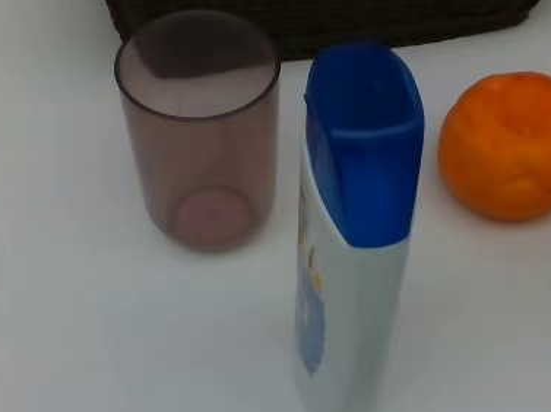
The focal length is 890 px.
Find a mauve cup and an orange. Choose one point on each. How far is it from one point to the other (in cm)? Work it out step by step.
Mauve cup: pixel (199, 127), depth ≈ 35.6 cm
Orange: pixel (519, 145), depth ≈ 41.0 cm
Gap in the image plane ≈ 14.3 cm
Depth gap = 41.0 − 35.6 = 5.4 cm
Straight-line distance = √(gap in the image plane² + depth gap²) = √(14.3² + 5.4²) = 15.3 cm
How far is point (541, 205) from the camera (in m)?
0.424
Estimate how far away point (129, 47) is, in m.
0.375
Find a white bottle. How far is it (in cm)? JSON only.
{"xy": [355, 231], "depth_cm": 27.1}
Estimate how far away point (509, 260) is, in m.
0.436
